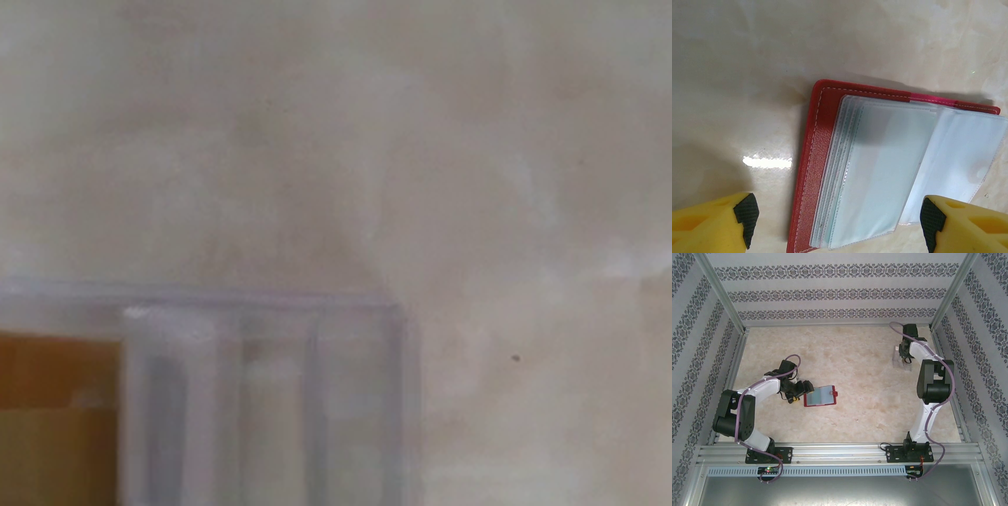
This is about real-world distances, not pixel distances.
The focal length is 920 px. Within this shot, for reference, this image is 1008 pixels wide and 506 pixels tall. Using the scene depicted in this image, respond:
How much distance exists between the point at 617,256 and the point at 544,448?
0.131 ft

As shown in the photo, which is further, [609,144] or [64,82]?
[609,144]

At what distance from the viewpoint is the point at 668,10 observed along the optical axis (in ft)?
0.617

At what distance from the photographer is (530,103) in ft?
0.581

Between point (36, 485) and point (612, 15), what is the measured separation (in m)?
0.138

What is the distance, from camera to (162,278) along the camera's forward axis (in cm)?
15.5

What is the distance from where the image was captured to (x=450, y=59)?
174mm

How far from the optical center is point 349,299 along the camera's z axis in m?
0.163

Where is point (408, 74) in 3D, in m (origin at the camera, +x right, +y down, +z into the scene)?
(0.013, -0.033, 0.172)

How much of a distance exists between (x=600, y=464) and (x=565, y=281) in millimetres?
35

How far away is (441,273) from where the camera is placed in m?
0.168

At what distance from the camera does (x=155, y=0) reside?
16.2cm

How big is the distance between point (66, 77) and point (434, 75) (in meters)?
0.065

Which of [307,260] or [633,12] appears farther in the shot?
[633,12]

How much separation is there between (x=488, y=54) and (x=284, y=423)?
79 mm

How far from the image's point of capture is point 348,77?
168 millimetres

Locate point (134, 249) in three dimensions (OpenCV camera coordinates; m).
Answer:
(-0.034, 0.000, 0.155)

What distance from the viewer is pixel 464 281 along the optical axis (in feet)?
0.553

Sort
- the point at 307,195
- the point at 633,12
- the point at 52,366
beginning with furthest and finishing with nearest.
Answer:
the point at 633,12
the point at 307,195
the point at 52,366

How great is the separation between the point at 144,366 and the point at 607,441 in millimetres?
87

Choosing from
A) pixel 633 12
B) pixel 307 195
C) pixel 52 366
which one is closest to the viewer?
pixel 52 366

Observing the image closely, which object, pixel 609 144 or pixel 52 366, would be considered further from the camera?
pixel 609 144

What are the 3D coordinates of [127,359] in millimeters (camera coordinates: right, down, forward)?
(-34, 18, 152)
